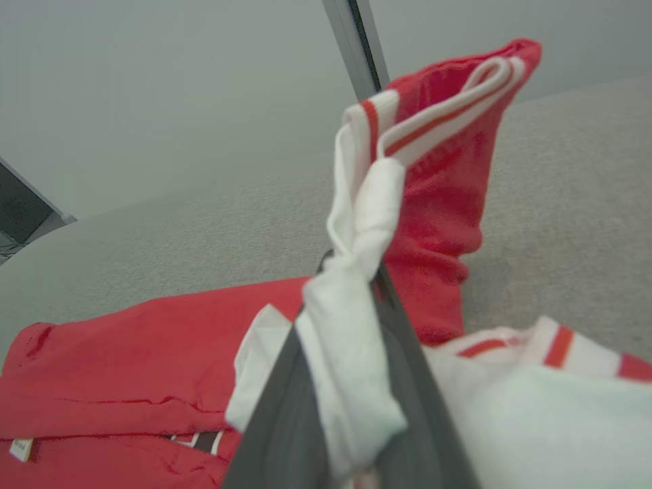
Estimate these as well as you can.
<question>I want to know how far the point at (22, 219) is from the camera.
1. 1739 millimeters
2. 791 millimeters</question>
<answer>1.</answer>
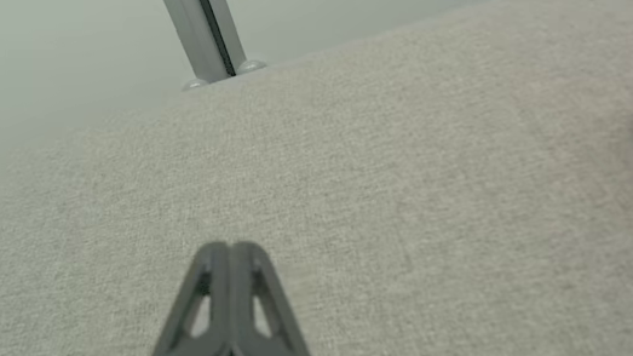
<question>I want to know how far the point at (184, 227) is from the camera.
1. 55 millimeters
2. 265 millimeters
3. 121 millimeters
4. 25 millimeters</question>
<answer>2.</answer>
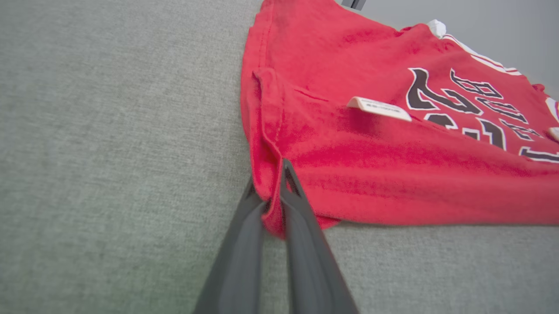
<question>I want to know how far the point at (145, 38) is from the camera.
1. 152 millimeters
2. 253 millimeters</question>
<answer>1.</answer>
